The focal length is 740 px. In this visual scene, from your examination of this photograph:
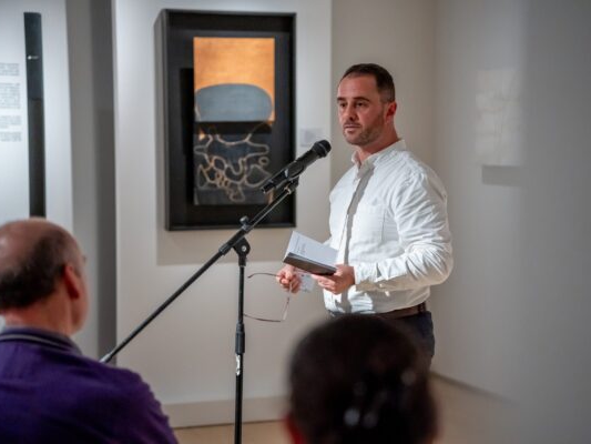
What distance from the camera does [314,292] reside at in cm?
384

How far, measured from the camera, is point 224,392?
3777 millimetres

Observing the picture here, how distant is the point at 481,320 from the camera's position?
394 centimetres

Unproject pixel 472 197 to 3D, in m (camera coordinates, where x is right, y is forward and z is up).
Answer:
(0.97, 4.02, 0.14)

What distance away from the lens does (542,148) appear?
328cm

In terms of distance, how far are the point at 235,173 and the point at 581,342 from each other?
1.75 m

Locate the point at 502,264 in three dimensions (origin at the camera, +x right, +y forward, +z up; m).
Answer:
(1.03, 3.68, -0.21)

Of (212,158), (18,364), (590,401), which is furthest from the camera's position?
(212,158)

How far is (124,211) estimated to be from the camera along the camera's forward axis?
11.8 ft

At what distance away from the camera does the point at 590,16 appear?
9.57 feet

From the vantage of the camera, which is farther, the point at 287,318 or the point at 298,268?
the point at 287,318

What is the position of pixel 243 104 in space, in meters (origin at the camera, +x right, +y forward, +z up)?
(-0.25, 3.61, 0.57)

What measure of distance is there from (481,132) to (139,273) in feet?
6.28

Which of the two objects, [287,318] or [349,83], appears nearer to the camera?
[349,83]

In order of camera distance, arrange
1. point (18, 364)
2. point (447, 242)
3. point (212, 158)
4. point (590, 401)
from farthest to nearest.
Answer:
point (212, 158), point (590, 401), point (447, 242), point (18, 364)

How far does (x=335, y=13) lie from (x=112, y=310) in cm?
199

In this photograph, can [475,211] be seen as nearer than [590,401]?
No

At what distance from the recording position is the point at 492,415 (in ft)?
12.1

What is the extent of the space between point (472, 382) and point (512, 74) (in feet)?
5.41

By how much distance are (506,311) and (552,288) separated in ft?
1.63

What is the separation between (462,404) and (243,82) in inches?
80.3

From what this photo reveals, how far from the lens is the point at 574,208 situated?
302cm

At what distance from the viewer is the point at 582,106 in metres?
2.96
